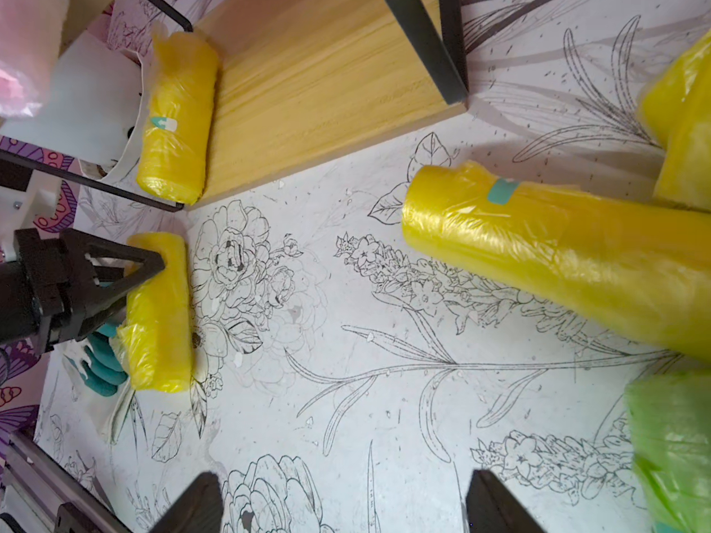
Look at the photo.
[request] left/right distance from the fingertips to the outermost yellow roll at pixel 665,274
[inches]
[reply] 4.5 right
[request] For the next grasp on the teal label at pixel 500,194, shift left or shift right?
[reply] right
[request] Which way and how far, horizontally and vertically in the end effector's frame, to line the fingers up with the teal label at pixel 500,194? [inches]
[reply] 2.8 right, 1.6 up
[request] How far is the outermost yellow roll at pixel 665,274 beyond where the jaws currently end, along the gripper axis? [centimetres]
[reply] 6.1
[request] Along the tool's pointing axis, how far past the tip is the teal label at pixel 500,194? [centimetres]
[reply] 11.2
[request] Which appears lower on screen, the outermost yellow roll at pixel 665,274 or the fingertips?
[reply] the fingertips
